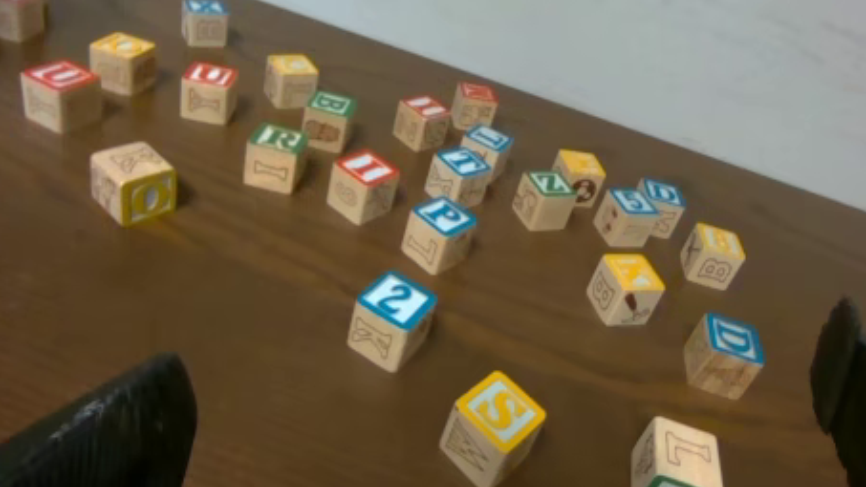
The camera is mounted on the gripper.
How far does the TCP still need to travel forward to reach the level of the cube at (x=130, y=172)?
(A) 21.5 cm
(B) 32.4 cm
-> A
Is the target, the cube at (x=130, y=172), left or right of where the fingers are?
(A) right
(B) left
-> B
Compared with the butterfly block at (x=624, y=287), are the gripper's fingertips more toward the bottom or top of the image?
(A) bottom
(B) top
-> A
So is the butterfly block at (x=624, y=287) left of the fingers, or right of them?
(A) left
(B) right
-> B
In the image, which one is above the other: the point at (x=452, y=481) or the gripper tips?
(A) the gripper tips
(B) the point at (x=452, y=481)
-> A
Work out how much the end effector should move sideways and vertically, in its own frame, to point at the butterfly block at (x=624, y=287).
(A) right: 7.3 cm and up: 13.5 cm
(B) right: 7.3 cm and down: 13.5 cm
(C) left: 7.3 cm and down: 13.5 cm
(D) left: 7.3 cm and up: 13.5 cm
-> B
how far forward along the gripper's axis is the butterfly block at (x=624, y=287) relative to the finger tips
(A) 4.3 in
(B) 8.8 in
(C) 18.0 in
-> B
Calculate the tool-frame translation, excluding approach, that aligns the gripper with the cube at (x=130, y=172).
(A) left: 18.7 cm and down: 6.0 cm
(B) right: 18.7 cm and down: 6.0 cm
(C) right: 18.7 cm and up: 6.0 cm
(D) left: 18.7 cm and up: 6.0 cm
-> A
